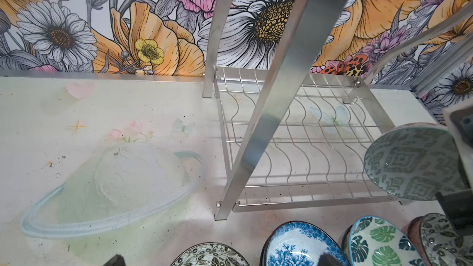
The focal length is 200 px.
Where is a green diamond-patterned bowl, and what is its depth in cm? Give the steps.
Position in the image: (408, 162)
Opposite edges: (409, 125), (420, 200)
Span in pixels = sqrt((420 - 409)**2 + (200 - 125)**2) = 76 px
Actual span ~ 10.8 cm
Depth = focal length * actual span / span in pixels = 200 * 10.8 / 76 = 28.4 cm
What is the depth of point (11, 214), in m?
0.281
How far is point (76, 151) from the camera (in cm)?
34.5
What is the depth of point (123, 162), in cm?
34.8
